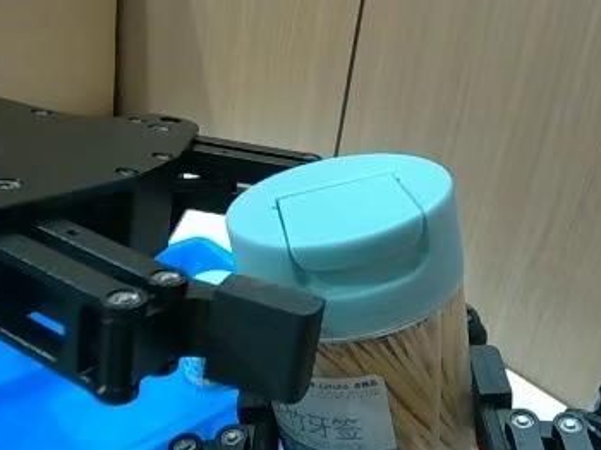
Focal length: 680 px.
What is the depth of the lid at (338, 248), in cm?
12.8
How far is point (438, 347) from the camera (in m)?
0.131
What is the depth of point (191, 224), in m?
0.753
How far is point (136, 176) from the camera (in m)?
0.147
